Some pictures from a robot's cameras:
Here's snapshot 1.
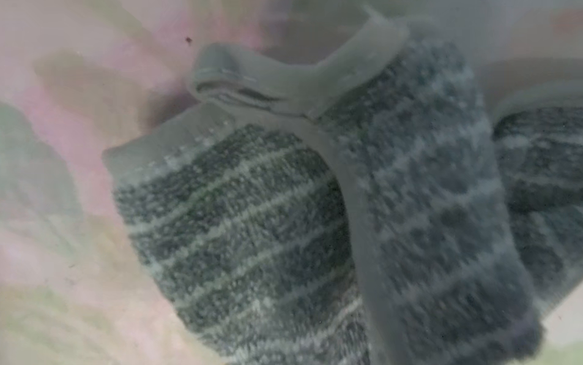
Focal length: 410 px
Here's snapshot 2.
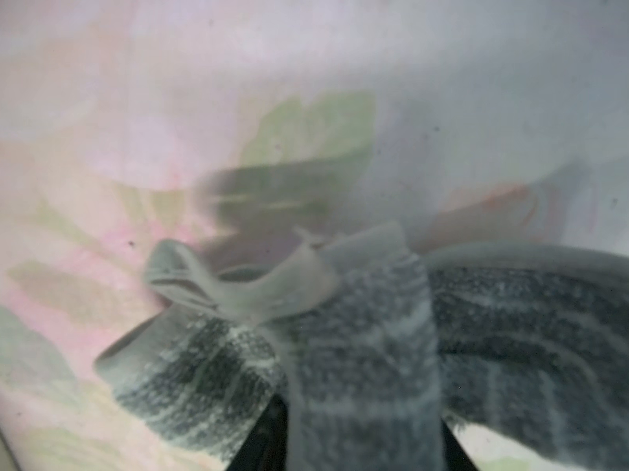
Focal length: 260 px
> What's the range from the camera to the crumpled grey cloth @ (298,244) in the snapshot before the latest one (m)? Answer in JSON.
{"result_m": 0.116}
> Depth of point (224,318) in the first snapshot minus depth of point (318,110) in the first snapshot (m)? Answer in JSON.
{"result_m": 0.027}
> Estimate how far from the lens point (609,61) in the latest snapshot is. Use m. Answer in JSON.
{"result_m": 0.060}
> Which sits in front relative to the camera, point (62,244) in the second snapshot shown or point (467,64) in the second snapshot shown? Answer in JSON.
{"result": "point (467,64) in the second snapshot shown"}
